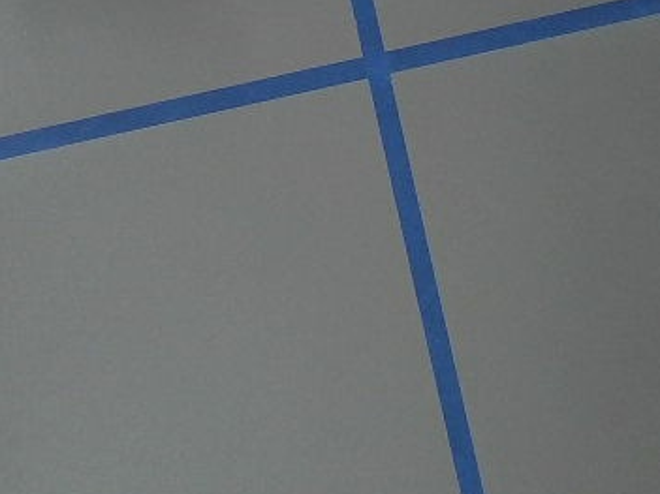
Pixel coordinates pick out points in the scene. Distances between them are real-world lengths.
Let me check the distance from pixel [313, 297] to pixel [452, 104]. Reply in plain English.

The direct distance between pixel [313, 297] and pixel [452, 104] works out to 106 mm.

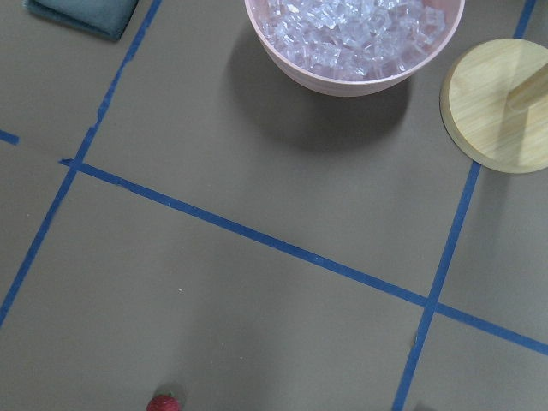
Let me check the distance from pixel [49, 373] to pixel [39, 348]. Reply in plain English.

The direct distance between pixel [49, 373] and pixel [39, 348] works out to 26 mm.

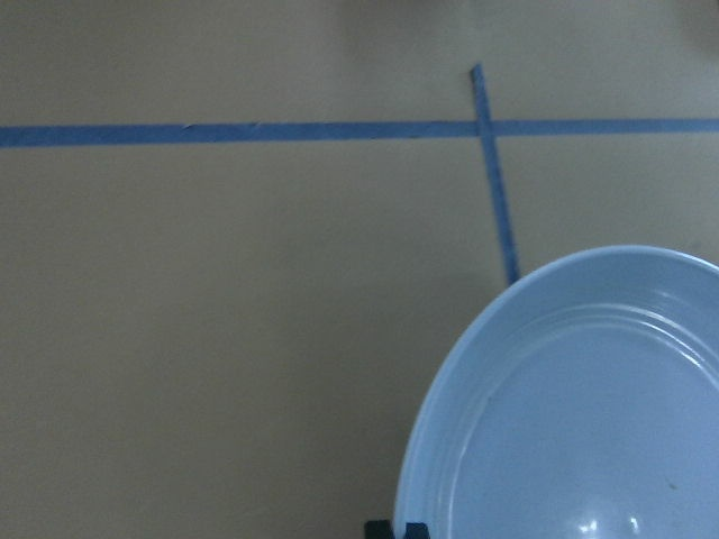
Let me check the distance from pixel [704, 38] to pixel [618, 225]. Reply in plain English.

The direct distance between pixel [704, 38] and pixel [618, 225] works out to 177 mm.

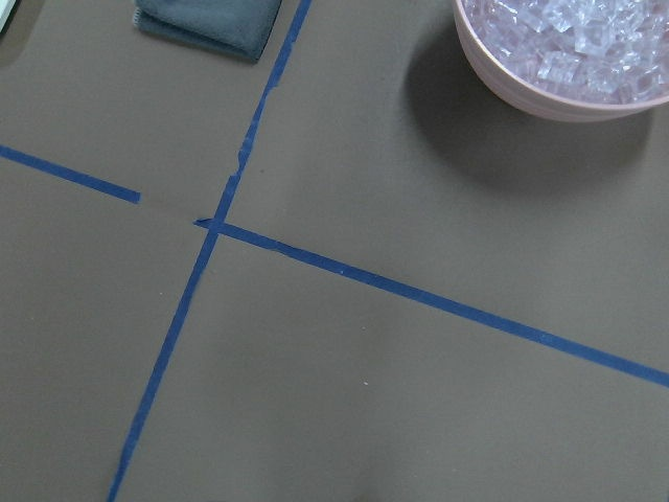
Let me check the distance from pixel [506, 174] to pixel [133, 38]. Reply in plain English.

The direct distance between pixel [506, 174] and pixel [133, 38] works out to 350 mm.

